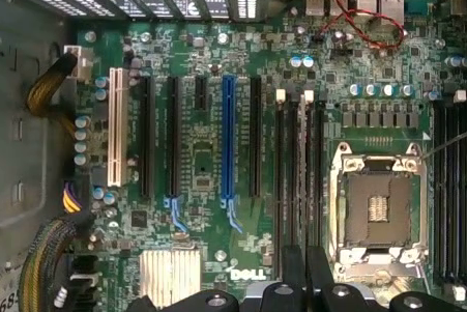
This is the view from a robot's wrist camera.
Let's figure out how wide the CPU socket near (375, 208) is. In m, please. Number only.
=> 0.078
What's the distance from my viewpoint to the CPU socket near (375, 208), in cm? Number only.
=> 31.5
